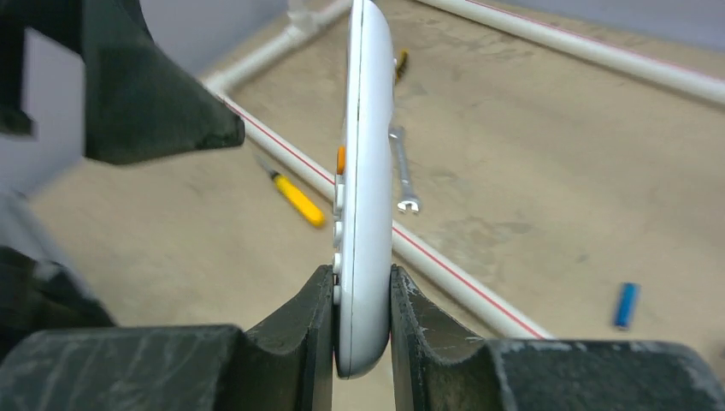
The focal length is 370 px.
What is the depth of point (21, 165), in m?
0.520
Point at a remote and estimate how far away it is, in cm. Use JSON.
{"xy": [365, 162], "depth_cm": 12.9}
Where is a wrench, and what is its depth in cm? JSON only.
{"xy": [401, 171], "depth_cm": 44.7}
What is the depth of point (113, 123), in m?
0.162
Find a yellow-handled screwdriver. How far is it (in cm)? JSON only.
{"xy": [297, 198], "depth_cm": 43.0}
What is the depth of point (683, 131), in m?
0.419
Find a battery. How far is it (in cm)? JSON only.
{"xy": [625, 305], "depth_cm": 32.1}
